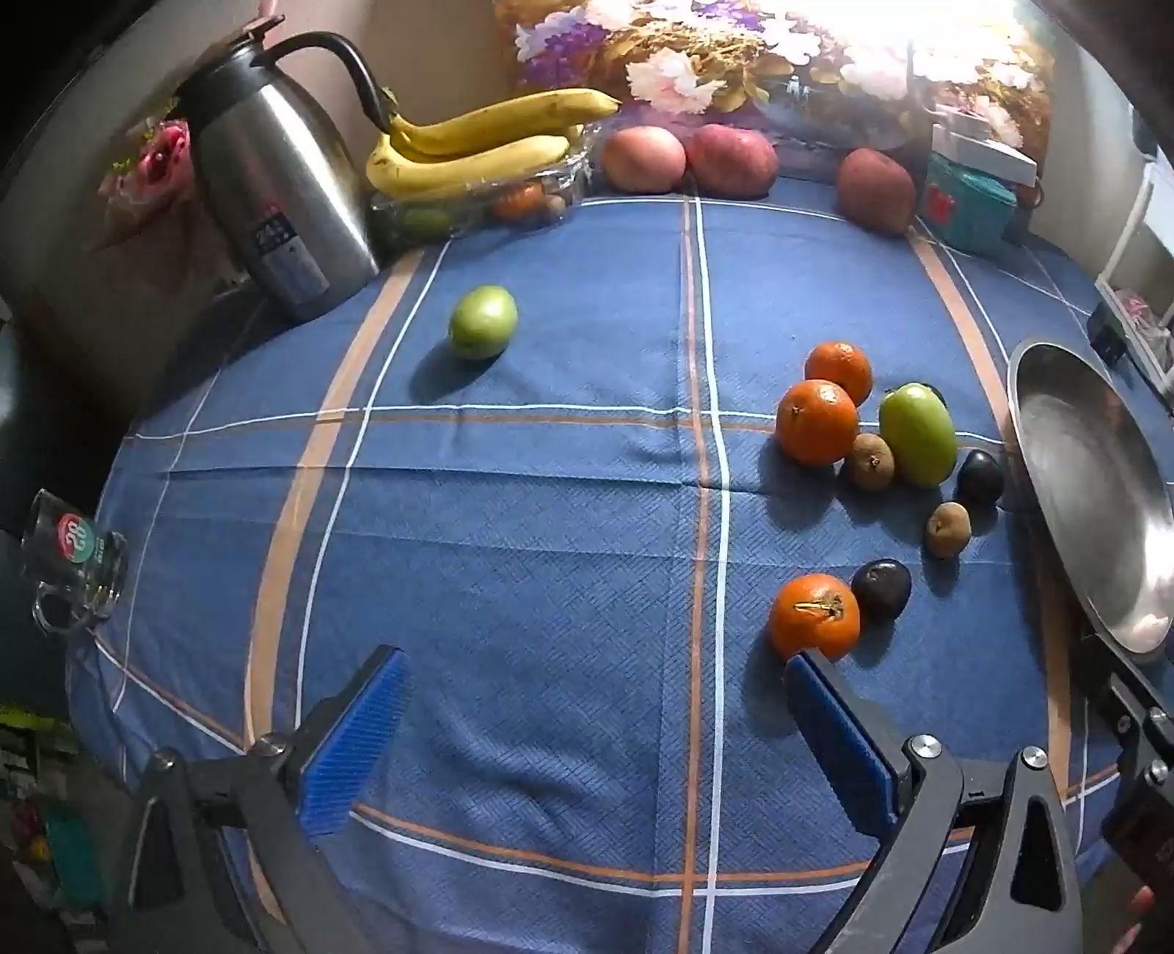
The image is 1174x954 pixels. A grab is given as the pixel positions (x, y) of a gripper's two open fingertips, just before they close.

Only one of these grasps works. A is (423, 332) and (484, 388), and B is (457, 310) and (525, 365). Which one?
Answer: B

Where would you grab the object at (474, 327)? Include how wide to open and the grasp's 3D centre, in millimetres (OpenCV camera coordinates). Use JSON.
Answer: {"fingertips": [[444, 338], [535, 341]], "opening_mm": 61, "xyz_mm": [-63, -105, 246]}

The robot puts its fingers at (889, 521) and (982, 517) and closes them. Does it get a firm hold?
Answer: Yes

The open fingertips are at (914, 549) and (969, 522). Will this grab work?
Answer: Yes

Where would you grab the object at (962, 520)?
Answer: [[904, 531], [973, 522]]

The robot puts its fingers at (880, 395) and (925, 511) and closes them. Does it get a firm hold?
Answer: Yes

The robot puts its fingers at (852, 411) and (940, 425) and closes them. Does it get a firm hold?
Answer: Yes

